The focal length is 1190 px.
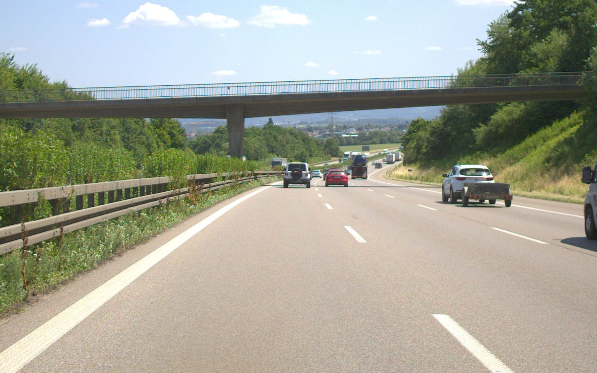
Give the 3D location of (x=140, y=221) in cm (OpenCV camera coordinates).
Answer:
(-326, 72, 2447)

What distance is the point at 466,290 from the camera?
14.3 m

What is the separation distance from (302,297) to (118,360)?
452 centimetres

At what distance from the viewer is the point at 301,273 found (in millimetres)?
16204

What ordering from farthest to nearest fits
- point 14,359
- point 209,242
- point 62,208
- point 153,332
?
point 209,242
point 62,208
point 153,332
point 14,359

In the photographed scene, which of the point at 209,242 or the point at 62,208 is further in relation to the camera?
the point at 209,242

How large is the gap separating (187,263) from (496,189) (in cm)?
2823

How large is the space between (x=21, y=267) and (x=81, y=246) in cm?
407

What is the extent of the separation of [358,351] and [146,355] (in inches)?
68.2

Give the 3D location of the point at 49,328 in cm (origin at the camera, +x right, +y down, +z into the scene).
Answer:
(-223, 126, 1067)

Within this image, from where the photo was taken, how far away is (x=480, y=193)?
1776 inches

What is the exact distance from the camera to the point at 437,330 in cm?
1091

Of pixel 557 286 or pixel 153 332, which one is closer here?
pixel 153 332

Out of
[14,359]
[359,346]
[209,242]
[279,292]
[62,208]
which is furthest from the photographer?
[209,242]

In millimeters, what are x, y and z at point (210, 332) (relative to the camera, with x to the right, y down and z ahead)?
(-783, 1293, 10622)

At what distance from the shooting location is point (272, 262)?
1797 centimetres

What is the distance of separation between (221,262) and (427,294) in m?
4.85

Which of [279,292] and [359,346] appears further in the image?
[279,292]

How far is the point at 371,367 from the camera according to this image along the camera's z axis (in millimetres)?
8878

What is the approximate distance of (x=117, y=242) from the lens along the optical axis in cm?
1974

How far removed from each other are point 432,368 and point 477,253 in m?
11.5

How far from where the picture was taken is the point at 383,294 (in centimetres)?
1373

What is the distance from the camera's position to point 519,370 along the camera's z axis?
882 centimetres
